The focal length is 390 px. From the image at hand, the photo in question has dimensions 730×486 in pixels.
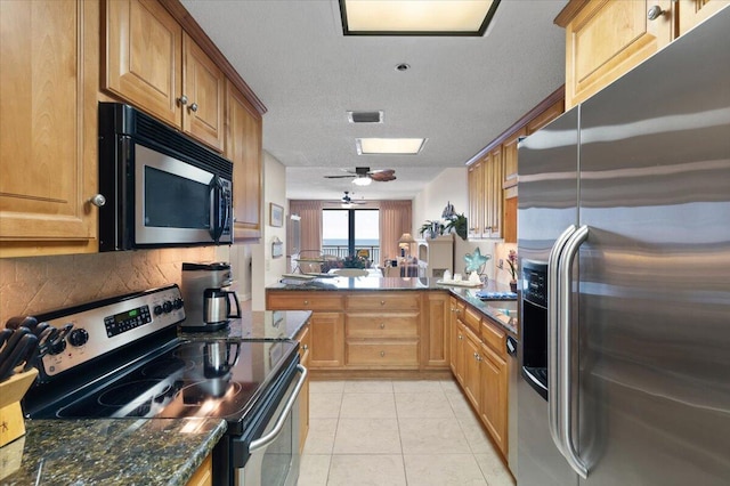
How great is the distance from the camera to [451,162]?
182 inches

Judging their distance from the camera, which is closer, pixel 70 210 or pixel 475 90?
pixel 70 210

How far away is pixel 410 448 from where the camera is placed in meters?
2.45

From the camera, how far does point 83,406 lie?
3.55 feet

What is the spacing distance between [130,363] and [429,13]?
5.97 ft

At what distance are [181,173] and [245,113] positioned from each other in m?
1.13

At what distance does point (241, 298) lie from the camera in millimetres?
7965

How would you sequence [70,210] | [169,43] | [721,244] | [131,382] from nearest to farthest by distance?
[721,244] → [70,210] → [131,382] → [169,43]

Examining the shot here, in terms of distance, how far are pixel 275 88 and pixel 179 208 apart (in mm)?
1254

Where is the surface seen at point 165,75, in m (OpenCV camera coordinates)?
(-0.76, -0.63, 1.47)

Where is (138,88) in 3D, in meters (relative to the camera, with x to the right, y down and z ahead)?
(-0.74, -0.50, 1.26)

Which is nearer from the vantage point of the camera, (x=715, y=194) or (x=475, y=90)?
(x=715, y=194)

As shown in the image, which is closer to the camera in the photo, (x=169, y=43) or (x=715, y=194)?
(x=715, y=194)

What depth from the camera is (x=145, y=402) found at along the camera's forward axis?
1113mm

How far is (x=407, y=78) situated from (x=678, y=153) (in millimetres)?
1718

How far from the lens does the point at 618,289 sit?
0.86 m

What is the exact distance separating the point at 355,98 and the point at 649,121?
1996mm

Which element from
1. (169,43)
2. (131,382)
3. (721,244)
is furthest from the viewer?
(169,43)

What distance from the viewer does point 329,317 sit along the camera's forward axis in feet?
11.8

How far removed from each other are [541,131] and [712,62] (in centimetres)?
66

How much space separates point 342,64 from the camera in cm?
205

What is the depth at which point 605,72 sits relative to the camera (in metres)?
1.33

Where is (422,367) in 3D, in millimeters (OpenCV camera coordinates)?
(541, 1173, 3645)
